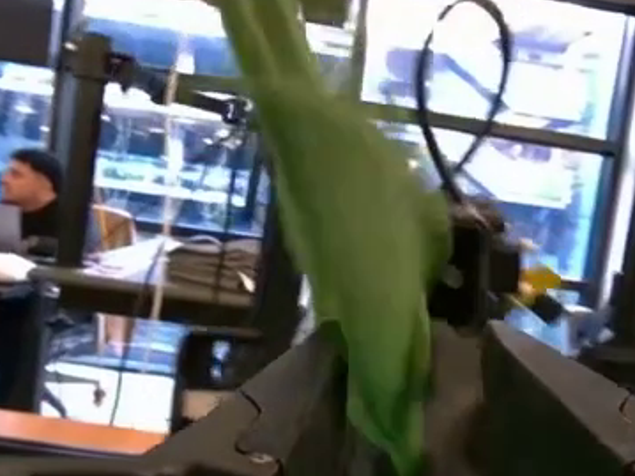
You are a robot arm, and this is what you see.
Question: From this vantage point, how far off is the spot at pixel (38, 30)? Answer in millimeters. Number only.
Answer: 3152

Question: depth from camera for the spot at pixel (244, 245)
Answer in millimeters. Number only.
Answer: 1092

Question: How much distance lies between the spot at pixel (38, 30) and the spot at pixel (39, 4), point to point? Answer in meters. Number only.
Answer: 0.135

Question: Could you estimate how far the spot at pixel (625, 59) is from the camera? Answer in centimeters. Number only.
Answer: 322.7

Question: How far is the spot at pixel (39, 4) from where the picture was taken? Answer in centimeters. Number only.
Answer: 312.9

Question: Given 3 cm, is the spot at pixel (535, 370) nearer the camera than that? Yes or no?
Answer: No.

